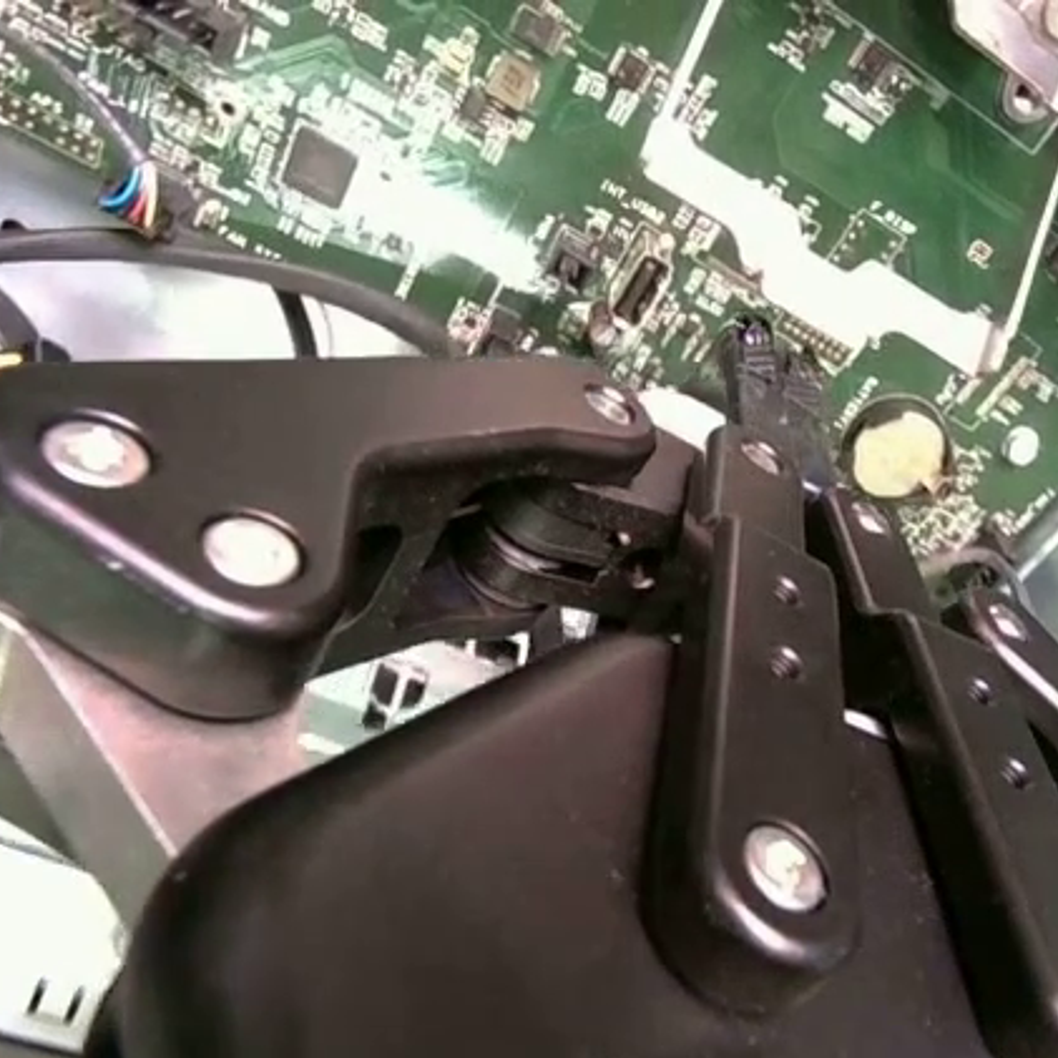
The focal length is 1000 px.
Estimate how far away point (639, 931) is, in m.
0.068
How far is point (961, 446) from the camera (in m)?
0.212
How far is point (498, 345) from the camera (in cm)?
19.4
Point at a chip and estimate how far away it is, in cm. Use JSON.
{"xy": [320, 169], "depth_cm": 17.4}
